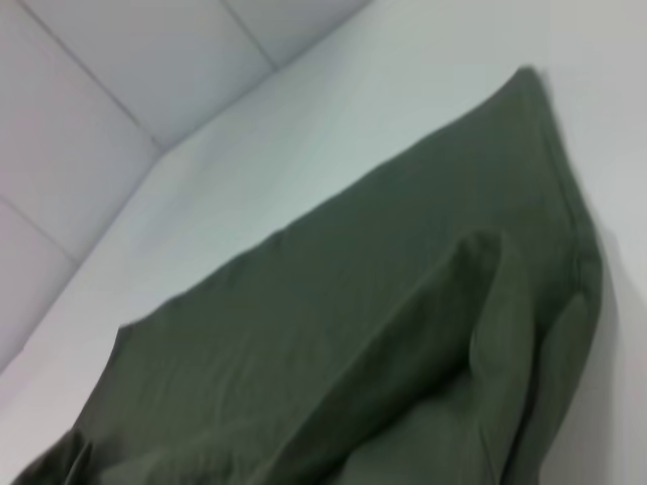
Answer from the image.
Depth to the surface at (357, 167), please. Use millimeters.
620 millimeters
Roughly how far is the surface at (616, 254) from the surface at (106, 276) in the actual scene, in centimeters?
86 centimeters
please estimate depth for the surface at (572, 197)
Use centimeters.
37 centimeters
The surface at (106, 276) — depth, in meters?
1.01 meters
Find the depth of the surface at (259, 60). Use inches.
50 inches
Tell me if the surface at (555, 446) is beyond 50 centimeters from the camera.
no
